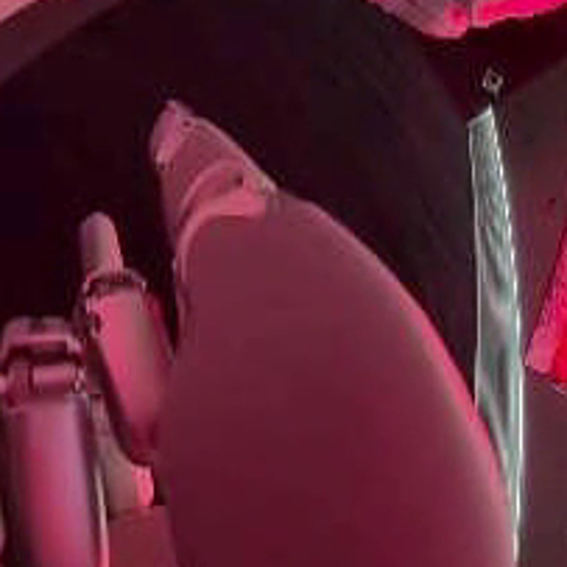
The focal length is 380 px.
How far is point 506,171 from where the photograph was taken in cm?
189.0

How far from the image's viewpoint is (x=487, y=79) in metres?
2.22

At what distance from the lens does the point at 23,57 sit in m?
0.27

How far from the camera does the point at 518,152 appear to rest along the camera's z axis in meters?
1.90

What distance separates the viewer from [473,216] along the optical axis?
1892 millimetres

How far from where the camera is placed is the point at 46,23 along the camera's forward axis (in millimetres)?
271
